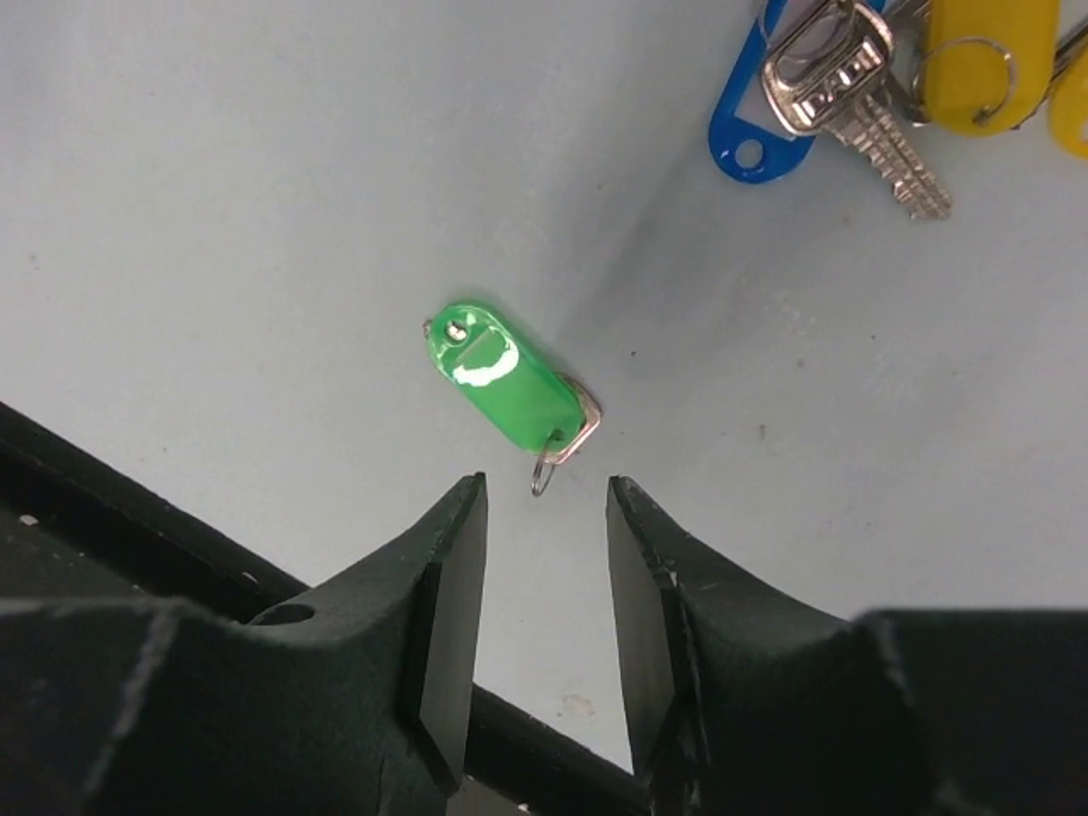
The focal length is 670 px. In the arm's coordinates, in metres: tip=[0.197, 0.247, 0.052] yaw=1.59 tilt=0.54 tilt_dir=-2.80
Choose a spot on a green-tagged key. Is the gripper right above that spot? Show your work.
Green-tagged key: at (538, 407)
Spot straight below the gripper: (571, 427)
Error right in the picture ≈ -0.009 m
Error up in the picture ≈ 0.005 m
Picture right, in the arm's axes = (cos(yaw), sin(yaw)) = (cos(1.59), sin(1.59)) = (-0.019, 1.000)
Picture up, in the arm's axes = (-sin(yaw), cos(yaw)) = (-1.000, -0.019)
Move = error right × picture right + error up × picture up = -0.009 × (-0.019, 1.000) + 0.005 × (-1.000, -0.019) = (-0.005, -0.009) m
New position = tip + move = (0.197, 0.247) + (-0.005, -0.009) = (0.192, 0.238) m
Distance to move = √((-0.005)² + (-0.009)²) = 0.010 m
Lined up (within 0.02 m)? 0.010 < 0.02, so yes
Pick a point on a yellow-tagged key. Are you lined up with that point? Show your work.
Yellow-tagged key: at (988, 46)
Spot straight below the gripper: (571, 427)
Error right in the picture ≈ 0.083 m
Error up in the picture ≈ 0.088 m
Picture right, in the arm's axes = (cos(yaw), sin(yaw)) = (cos(1.59), sin(1.59)) = (-0.019, 1.000)
Picture up, in the arm's axes = (-sin(yaw), cos(yaw)) = (-1.000, -0.019)
Move = error right × picture right + error up × picture up = 0.083 × (-0.019, 1.000) + 0.088 × (-1.000, -0.019) = (-0.090, 0.081) m
New position = tip + move = (0.197, 0.247) + (-0.090, 0.081) = (0.107, 0.328) m
Distance to move = √((-0.090)² + 0.081²) = 0.121 m
Lined up (within 0.02 m)? 0.121 ≥ 0.02, so no
